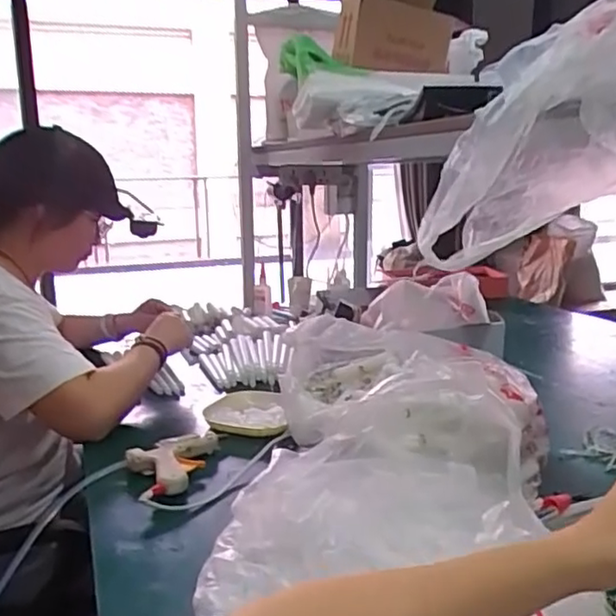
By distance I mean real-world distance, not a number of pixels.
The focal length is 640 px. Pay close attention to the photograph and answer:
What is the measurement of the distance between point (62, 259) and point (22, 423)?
0.316 m

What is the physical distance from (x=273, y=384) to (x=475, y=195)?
2.152 ft

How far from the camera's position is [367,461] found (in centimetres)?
58.6

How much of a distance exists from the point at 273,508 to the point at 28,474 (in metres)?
0.692

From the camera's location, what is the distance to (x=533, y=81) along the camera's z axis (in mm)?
563

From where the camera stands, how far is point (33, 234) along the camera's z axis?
3.505ft

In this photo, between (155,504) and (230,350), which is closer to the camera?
(155,504)

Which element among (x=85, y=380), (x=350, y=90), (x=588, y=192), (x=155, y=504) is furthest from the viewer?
(x=350, y=90)

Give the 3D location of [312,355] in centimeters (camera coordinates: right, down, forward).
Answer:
(0.7, 7.1, 95.8)

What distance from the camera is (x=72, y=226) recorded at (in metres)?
1.086

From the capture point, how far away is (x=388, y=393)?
53.7 cm

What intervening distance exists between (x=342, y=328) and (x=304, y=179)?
946mm

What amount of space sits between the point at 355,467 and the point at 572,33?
412 mm

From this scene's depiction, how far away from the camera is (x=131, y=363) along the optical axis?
3.366 ft

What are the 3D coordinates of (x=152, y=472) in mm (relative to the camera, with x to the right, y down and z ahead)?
(-196, 206, 802)

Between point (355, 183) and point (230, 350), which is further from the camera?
point (355, 183)

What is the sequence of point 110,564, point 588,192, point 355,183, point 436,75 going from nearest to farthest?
point 588,192, point 110,564, point 436,75, point 355,183

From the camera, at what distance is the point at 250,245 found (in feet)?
9.120

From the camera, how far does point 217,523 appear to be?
0.689 metres

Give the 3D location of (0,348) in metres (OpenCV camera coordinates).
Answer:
(-0.433, 0.056, 0.898)

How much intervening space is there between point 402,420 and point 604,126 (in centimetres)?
36.2

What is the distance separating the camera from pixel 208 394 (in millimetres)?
1175

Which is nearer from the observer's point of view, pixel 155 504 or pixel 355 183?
pixel 155 504
